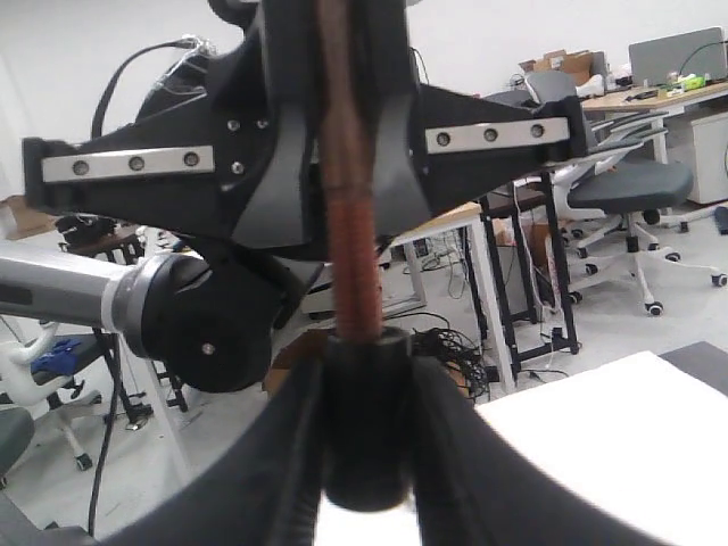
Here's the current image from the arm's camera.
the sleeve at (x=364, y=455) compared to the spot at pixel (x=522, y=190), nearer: the sleeve at (x=364, y=455)
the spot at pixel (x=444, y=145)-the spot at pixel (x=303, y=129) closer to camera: the spot at pixel (x=303, y=129)
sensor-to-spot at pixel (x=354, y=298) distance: 10.5 cm
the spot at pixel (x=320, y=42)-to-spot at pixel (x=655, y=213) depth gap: 242.9 cm
